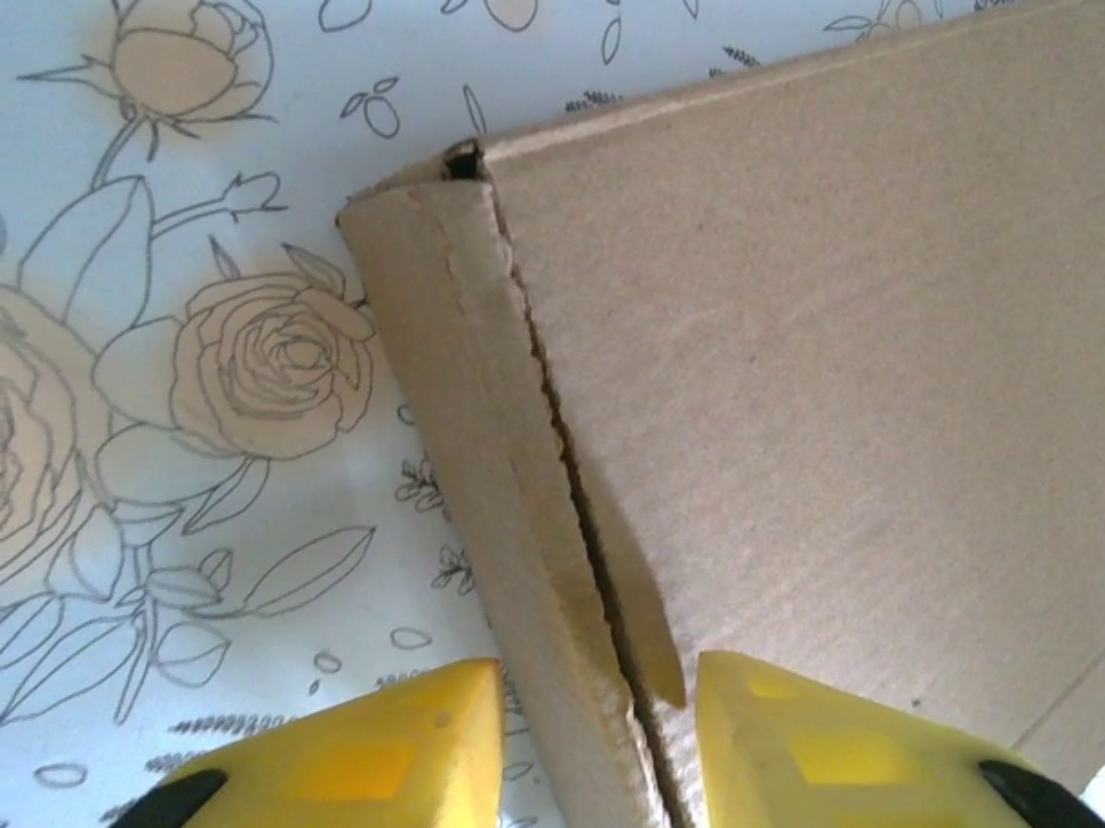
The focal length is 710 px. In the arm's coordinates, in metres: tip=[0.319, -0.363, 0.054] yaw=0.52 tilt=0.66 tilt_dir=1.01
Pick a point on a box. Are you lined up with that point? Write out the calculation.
Box: at (778, 357)
Spot straight below the gripper: (602, 689)
Error right in the image: about 0.023 m
Error up in the image: about 0.043 m
Image right, in the arm's axes = (cos(yaw), sin(yaw)) = (cos(0.52), sin(0.52)) = (0.868, 0.497)
Image up, in the arm's axes = (-sin(yaw), cos(yaw)) = (-0.497, 0.868)
Move = error right * image right + error up * image up = 0.023 * (0.868, 0.497) + 0.043 * (-0.497, 0.868) = (-0.001, 0.049) m
New position = tip + move = (0.319, -0.363) + (-0.001, 0.049) = (0.318, -0.314) m
Distance to move = sqrt((-0.001)^2 + 0.049^2) = 0.049 m
Lined up (within 0.02 m)? 0.049 >= 0.02, so no
